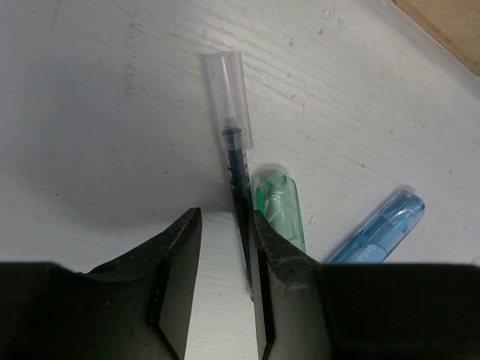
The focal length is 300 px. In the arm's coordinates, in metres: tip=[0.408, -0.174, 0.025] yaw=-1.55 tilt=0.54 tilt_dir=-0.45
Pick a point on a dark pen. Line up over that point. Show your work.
Dark pen: at (234, 146)
Going straight down, the gripper lands at: (221, 211)
Offset right in the picture: about 0.006 m
Offset up in the picture: about 0.036 m
Picture right, in the arm's axes = (cos(yaw), sin(yaw)) = (cos(-1.55), sin(-1.55)) = (0.021, -1.000)
Picture up, in the arm's axes = (-sin(yaw), cos(yaw)) = (1.000, 0.021)
Move = offset right * picture right + offset up * picture up = 0.006 * (0.021, -1.000) + 0.036 * (1.000, 0.021) = (0.036, -0.005) m
Target = tip + move = (0.408, -0.174) + (0.036, -0.005) = (0.444, -0.179) m
Length of the move = sqrt(0.036^2 + (-0.005)^2) = 0.036 m
Lined up already (within 0.02 m)? 0.036 >= 0.02, so no
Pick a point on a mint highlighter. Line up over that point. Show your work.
Mint highlighter: at (279, 206)
Going straight down, the gripper lands at: (221, 211)
Offset right in the picture: about 0.029 m
Offset up in the picture: about 0.002 m
Picture right, in the arm's axes = (cos(yaw), sin(yaw)) = (cos(-1.55), sin(-1.55)) = (0.021, -1.000)
Picture up, in the arm's axes = (-sin(yaw), cos(yaw)) = (1.000, 0.021)
Move = offset right * picture right + offset up * picture up = 0.029 * (0.021, -1.000) + 0.002 * (1.000, 0.021) = (0.003, -0.029) m
Target = tip + move = (0.408, -0.174) + (0.003, -0.029) = (0.411, -0.203) m
Length of the move = sqrt(0.003^2 + (-0.029)^2) = 0.029 m
Lined up already (within 0.02 m)? 0.029 >= 0.02, so no
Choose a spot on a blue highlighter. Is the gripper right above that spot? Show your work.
Blue highlighter: at (382, 229)
Going straight down, the gripper lands at: (221, 211)
Offset right in the picture: about 0.095 m
Offset up in the picture: about -0.019 m
Picture right, in the arm's axes = (cos(yaw), sin(yaw)) = (cos(-1.55), sin(-1.55)) = (0.021, -1.000)
Picture up, in the arm's axes = (-sin(yaw), cos(yaw)) = (1.000, 0.021)
Move = offset right * picture right + offset up * picture up = 0.095 * (0.021, -1.000) + (-0.019) * (1.000, 0.021) = (-0.017, -0.095) m
Target = tip + move = (0.408, -0.174) + (-0.017, -0.095) = (0.391, -0.269) m
Length of the move = sqrt((-0.017)^2 + (-0.095)^2) = 0.097 m
Lined up (within 0.02 m)? 0.097 >= 0.02, so no
